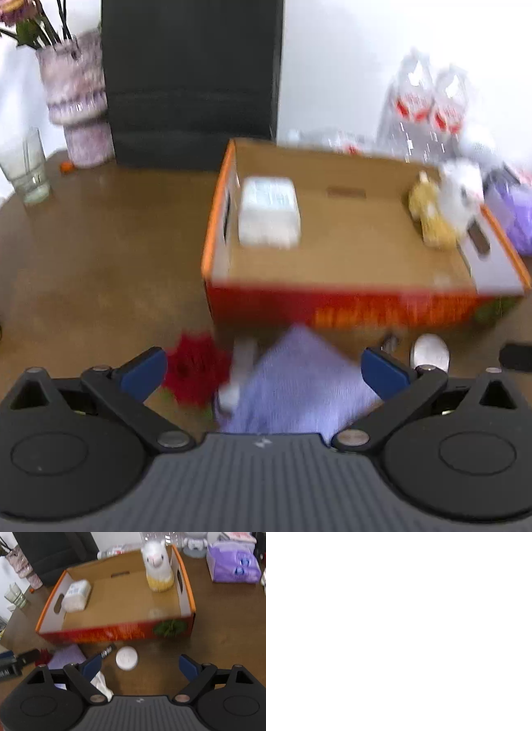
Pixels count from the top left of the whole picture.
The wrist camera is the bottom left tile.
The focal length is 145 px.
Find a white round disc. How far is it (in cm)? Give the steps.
Pixel: (126, 658)
Opposite edges: (127, 645), (127, 670)
Size in the image = 670 - 645 = 25 px
True size ≈ 4.5 cm
Depth = focal length * true size / size in the image = 145 * 4.5 / 25 = 26.1 cm
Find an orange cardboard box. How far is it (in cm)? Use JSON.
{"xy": [109, 631], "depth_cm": 23.6}
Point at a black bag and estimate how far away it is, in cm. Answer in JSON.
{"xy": [51, 534], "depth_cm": 30.9}
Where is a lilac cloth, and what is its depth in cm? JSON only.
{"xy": [66, 657], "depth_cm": 25.2}
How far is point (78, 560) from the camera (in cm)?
38.9
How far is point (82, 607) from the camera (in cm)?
34.6
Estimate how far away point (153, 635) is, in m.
0.249
